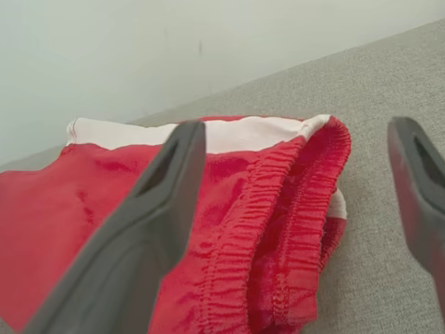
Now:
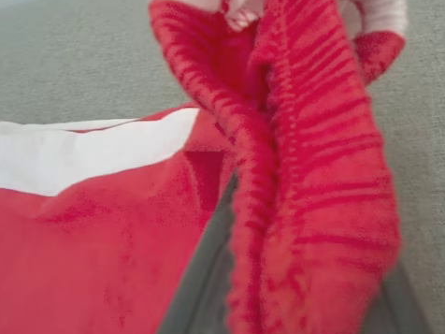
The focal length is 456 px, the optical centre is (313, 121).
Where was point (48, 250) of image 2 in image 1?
hidden
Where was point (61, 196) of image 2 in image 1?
hidden
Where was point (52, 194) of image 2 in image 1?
hidden
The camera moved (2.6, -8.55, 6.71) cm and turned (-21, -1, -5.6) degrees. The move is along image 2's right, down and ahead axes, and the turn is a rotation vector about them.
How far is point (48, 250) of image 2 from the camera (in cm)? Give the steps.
Same point in image 1: hidden, so can't triangulate
Depth ≈ 20.2 cm
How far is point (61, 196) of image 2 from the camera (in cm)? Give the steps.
Same point in image 1: hidden, so can't triangulate
Depth ≈ 21.2 cm
